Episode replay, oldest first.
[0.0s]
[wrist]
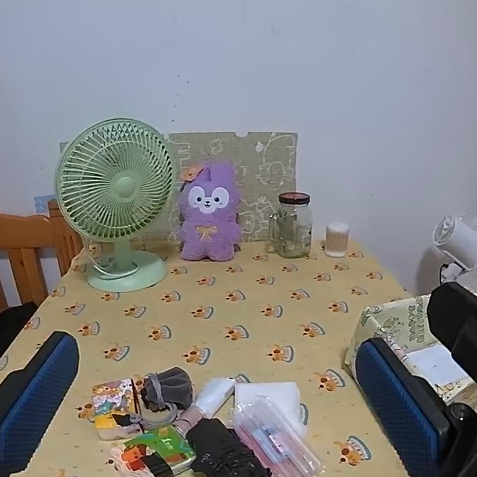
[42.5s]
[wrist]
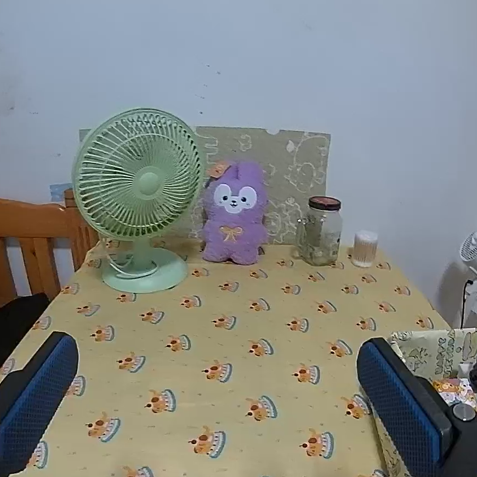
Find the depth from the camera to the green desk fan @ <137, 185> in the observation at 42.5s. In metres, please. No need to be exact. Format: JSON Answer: {"answer_m": 0.50}
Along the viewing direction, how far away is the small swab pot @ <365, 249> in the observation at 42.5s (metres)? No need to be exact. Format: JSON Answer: {"answer_m": 0.71}
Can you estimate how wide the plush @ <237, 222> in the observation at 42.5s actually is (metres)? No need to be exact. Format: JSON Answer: {"answer_m": 0.13}
